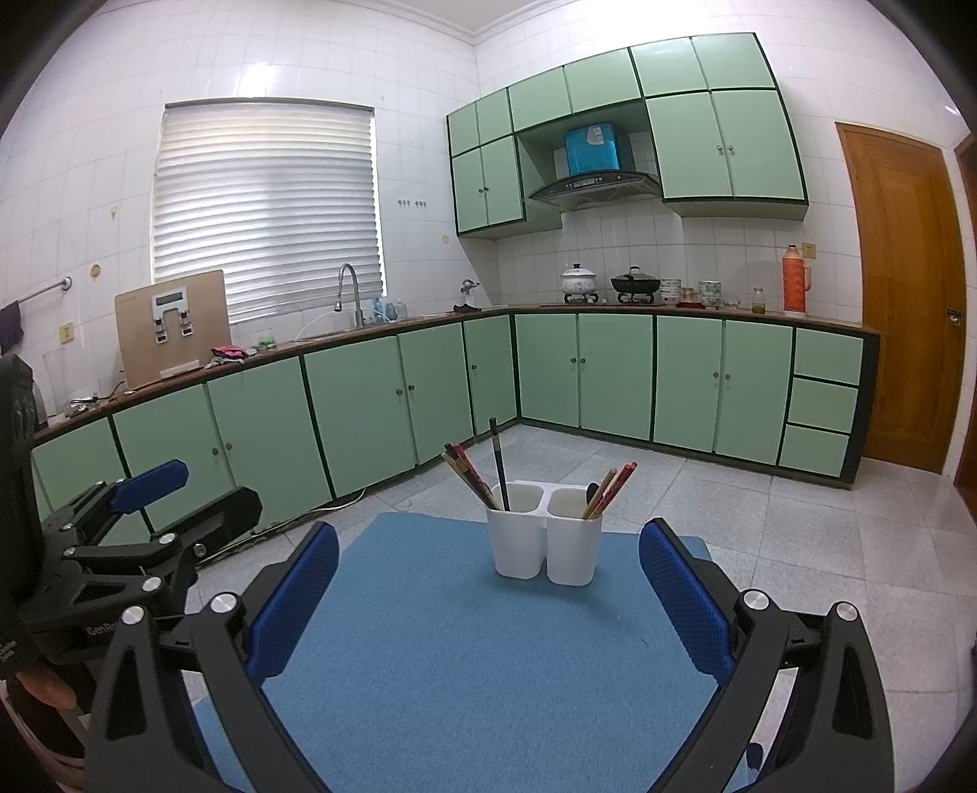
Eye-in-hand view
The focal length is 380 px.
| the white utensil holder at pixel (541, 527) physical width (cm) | 14.2 |
